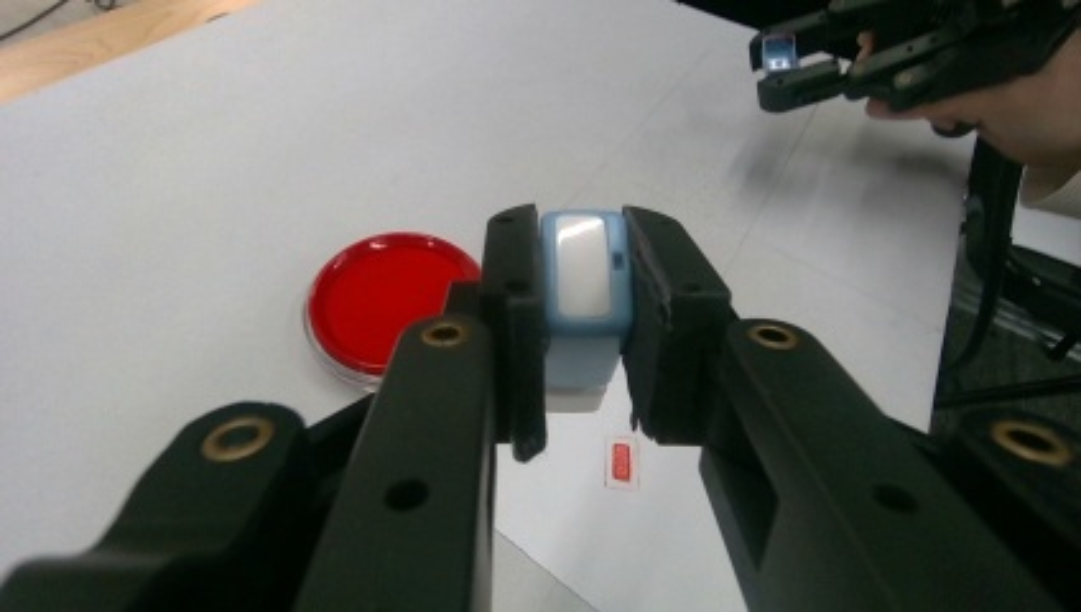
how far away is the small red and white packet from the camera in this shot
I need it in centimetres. 21.6 cm
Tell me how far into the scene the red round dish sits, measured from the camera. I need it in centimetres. 23.7 cm
